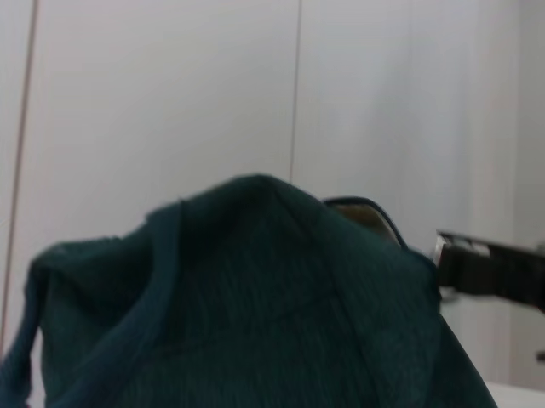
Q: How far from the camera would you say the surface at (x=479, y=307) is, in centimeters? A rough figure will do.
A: approx. 128 cm
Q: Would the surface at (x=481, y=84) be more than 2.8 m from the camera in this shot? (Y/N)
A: N
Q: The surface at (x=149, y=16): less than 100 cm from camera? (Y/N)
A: Y
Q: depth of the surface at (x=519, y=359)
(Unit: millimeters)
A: approx. 1482 mm
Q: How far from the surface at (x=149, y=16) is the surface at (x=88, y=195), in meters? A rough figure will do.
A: approx. 0.20 m
